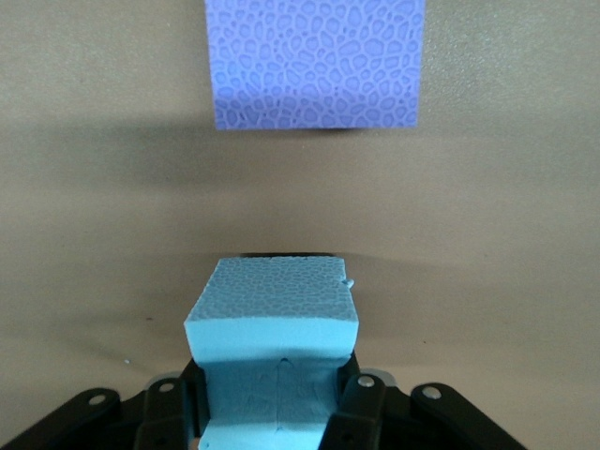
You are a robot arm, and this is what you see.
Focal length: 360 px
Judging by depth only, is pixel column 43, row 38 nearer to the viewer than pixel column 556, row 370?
yes

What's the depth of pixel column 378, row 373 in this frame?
14.2cm

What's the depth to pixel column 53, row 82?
15.4cm

